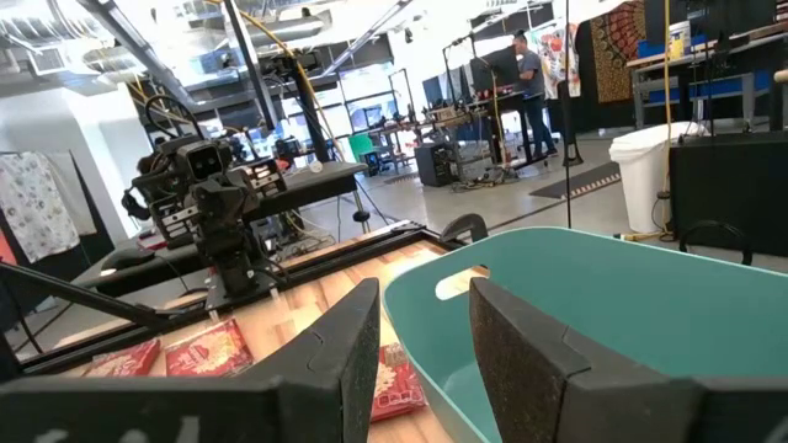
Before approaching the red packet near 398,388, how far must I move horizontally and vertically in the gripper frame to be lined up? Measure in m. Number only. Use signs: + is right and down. -0.005, 0.226
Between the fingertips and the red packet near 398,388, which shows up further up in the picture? the fingertips
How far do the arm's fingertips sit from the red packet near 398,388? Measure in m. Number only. 0.305
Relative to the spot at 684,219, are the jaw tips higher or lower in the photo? lower
